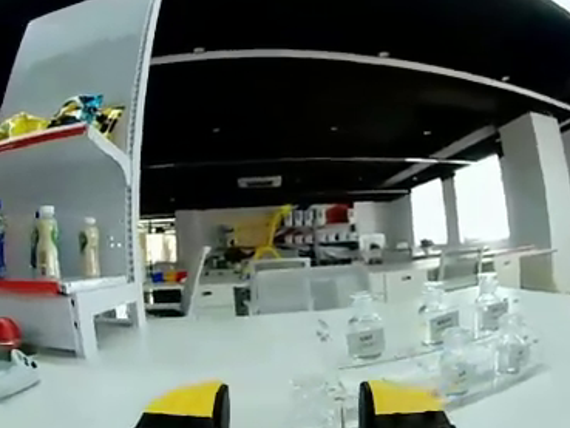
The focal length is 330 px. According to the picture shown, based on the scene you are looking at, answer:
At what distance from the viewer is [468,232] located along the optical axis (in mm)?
4925

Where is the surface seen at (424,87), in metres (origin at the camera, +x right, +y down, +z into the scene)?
(1.574, -1.457, 3.298)

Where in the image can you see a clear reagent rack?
(444, 366)

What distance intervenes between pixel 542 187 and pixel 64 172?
4.598m

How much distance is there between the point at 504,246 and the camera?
4084 millimetres

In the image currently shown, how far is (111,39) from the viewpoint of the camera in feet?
3.299

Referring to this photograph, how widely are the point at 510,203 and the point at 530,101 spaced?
148.1cm

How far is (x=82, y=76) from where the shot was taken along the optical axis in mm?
980

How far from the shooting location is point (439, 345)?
0.372 meters

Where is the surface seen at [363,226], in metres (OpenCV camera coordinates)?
(1.363, 0.210, 5.556)

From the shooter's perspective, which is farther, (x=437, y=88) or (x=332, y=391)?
(x=437, y=88)

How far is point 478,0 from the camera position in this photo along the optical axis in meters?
1.952

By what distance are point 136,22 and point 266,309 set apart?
3.988 feet

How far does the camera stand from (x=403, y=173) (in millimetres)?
5442

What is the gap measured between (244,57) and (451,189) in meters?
4.132

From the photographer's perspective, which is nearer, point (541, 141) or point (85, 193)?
point (85, 193)

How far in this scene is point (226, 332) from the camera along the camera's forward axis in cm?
86.4

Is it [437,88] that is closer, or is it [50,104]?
[50,104]
